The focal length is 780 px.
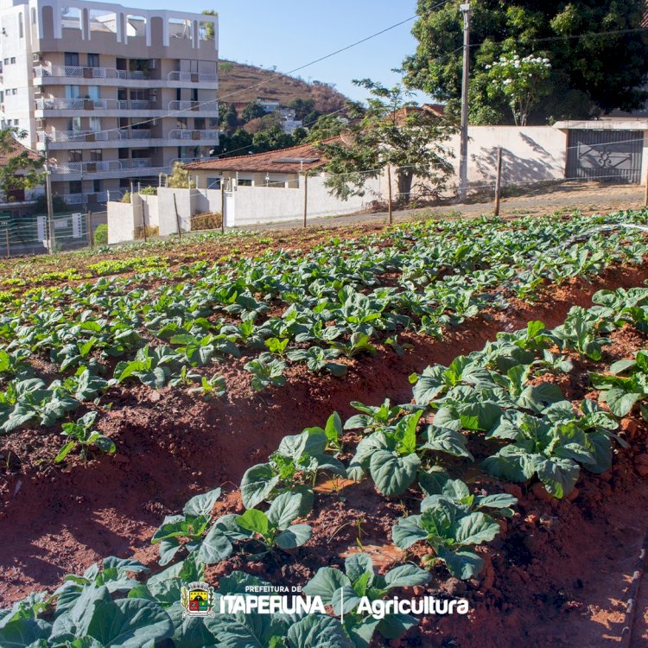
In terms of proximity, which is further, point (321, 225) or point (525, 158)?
point (525, 158)

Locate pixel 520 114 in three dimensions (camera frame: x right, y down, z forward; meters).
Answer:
(6.85, -7.30, 27.33)

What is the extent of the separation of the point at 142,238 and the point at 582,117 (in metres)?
16.9

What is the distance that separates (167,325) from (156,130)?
1675 inches

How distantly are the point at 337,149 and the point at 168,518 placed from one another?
23.2 metres

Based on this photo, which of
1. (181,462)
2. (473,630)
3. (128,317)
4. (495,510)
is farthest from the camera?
(128,317)

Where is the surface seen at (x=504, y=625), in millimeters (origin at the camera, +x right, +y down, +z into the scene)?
(760, 1271, 3311)

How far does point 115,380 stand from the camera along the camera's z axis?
218 inches

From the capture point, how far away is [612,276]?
958 centimetres

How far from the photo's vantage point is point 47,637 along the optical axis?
2730 millimetres

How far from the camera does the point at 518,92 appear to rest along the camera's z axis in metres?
25.8

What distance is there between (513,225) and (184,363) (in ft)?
29.2

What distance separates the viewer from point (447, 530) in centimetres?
345

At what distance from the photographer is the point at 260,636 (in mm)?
2764

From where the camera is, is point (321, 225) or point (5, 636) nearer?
point (5, 636)

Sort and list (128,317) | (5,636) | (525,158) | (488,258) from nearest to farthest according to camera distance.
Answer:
(5,636), (128,317), (488,258), (525,158)

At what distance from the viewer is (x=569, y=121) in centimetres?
2398

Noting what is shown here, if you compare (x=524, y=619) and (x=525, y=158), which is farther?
(x=525, y=158)

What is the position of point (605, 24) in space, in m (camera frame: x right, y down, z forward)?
(9.16, -9.76, 25.56)

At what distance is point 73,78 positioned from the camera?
140 feet

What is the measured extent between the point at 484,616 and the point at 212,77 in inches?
1903

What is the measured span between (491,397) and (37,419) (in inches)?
117

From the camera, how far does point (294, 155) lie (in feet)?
110
